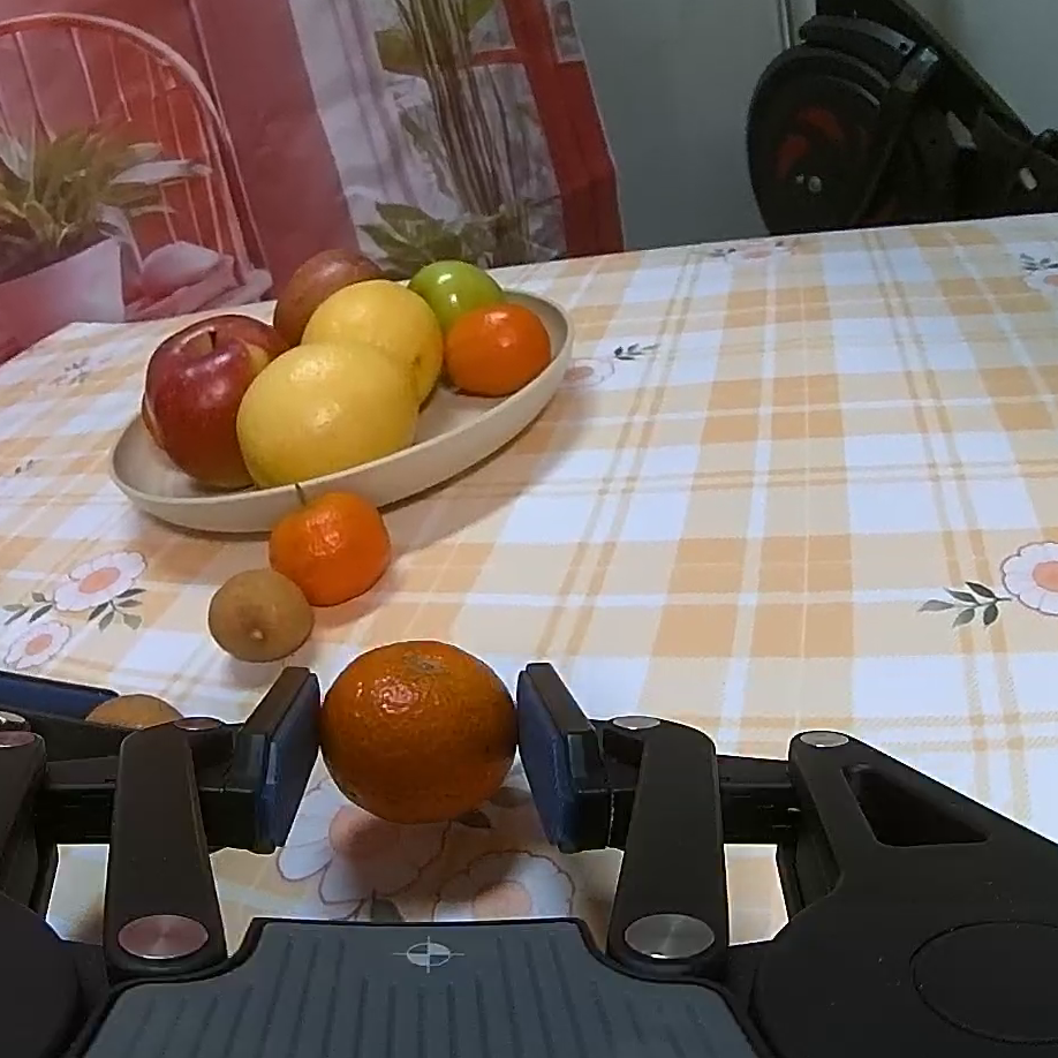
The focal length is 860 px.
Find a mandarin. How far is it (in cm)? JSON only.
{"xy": [420, 731], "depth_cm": 13.0}
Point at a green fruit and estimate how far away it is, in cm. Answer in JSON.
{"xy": [454, 291], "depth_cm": 35.6}
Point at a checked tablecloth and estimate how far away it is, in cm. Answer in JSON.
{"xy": [860, 508], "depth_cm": 22.0}
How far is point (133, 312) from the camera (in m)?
0.834
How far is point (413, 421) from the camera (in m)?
0.285
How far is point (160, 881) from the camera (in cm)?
6.5
